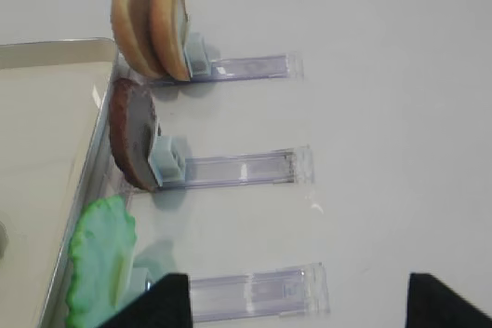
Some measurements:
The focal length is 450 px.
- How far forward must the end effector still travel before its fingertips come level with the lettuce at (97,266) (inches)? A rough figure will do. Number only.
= 5
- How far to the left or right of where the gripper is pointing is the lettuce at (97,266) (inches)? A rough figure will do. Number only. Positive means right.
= -5
